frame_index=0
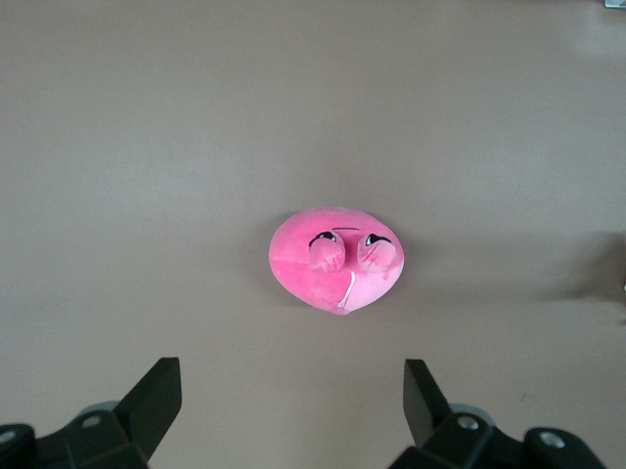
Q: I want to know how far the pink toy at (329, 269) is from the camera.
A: Approx. 44.0 cm.
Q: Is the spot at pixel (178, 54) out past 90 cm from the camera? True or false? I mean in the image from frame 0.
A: False.
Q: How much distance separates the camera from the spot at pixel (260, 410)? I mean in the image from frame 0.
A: Approx. 64.4 cm.
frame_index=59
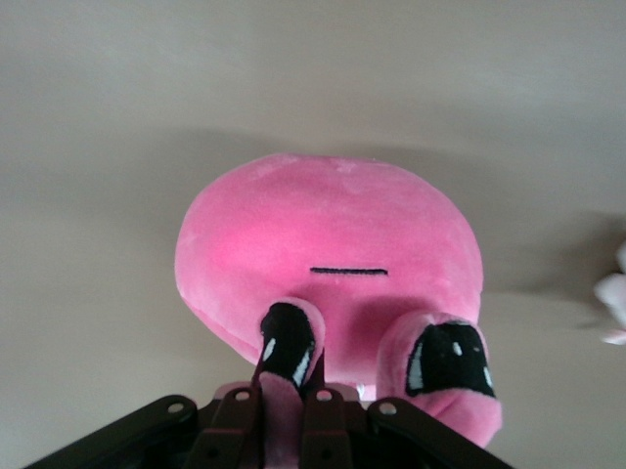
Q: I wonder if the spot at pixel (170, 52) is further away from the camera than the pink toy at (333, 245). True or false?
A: True.
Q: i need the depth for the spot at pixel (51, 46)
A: Approx. 36.4 cm.
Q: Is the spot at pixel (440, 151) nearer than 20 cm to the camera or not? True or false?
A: False.
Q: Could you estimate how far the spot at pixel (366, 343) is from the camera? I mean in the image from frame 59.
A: Approx. 17.9 cm.
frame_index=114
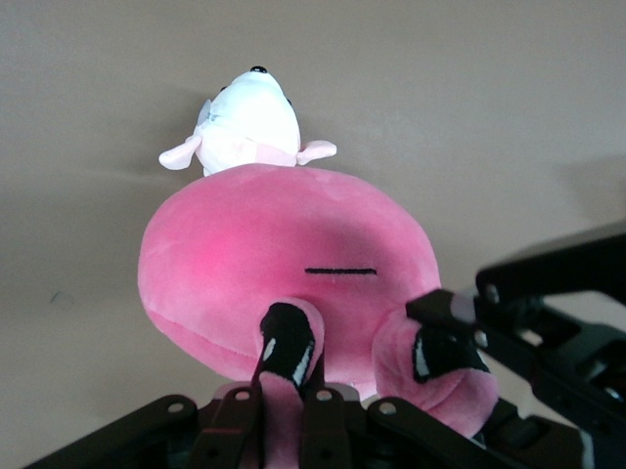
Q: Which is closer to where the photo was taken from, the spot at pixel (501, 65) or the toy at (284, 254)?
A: The toy at (284, 254).
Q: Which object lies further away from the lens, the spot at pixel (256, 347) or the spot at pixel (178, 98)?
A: The spot at pixel (178, 98).
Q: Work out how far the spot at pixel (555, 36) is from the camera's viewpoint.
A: Approx. 57.7 cm.
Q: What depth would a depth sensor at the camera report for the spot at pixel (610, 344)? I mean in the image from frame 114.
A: Approx. 14.4 cm.
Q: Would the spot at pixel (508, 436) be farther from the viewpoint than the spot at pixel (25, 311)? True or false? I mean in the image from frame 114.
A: False.
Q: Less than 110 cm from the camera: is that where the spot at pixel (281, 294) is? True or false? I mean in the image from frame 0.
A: True.
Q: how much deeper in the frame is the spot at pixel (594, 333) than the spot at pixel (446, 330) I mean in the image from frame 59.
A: Approx. 34.6 cm.
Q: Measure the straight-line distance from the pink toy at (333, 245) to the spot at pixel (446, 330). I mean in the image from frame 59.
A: Approx. 6.5 cm.
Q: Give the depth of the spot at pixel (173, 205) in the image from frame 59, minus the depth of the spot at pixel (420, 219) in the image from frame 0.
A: -19.4 cm.
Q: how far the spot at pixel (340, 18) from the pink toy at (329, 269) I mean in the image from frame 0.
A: Approx. 41.4 cm.
